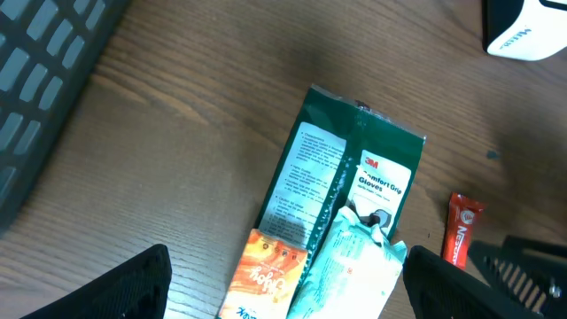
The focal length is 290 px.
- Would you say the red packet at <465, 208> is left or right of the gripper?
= right
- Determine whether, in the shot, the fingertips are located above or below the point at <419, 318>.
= above
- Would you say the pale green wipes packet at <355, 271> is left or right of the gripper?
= right
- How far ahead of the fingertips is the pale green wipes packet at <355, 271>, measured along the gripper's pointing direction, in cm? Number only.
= 10.9
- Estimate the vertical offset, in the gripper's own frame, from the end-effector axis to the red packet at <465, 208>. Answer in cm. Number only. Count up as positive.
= -10.9
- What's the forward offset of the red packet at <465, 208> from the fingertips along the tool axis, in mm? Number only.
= 181
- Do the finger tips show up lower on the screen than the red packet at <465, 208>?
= yes
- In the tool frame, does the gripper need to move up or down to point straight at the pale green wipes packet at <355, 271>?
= down
